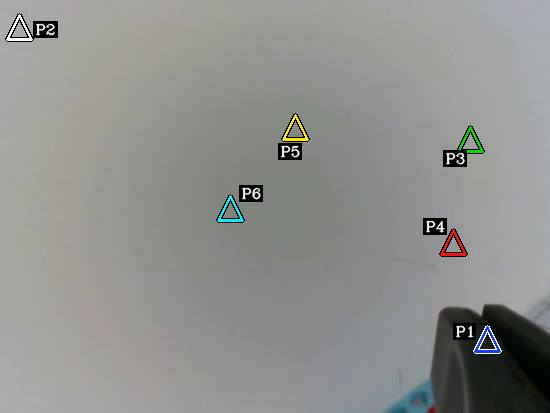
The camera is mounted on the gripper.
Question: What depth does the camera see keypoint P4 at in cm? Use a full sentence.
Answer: Looking through the camera, keypoint P4 is about 68.6 cm away.

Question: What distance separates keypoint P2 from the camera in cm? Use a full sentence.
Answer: From where the picture was taken, keypoint P2 is about 45.2 cm away.

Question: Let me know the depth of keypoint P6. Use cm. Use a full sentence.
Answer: The camera's distance to keypoint P6 comes out to 55.1 cm.

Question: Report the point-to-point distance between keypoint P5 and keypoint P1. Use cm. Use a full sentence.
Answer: The distance from keypoint P5 to keypoint P1 is 49.1 cm.

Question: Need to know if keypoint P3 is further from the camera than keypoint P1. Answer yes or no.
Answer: Yes.

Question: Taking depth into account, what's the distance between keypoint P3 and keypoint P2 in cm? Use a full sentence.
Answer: The distance from keypoint P3 to keypoint P2 is 52.6 cm.

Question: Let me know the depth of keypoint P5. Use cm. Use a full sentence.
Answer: Measured from the camera, keypoint P5 is 57.1 cm away.

